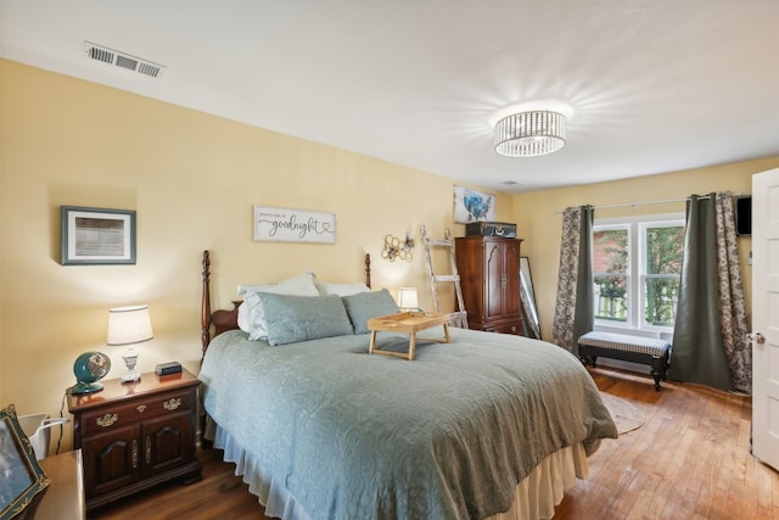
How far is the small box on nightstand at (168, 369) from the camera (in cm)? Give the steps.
Edges: (155, 370), (182, 366)
Physical size ≈ 16.9 cm
Size in pixels = √((182 − 155)² + (370 − 366)²) = 27 px
Focal length ≈ 350 px
Distance from the camera = focal length × physical size / size in pixels = 350 × 16.9 / 27 = 219.1 cm
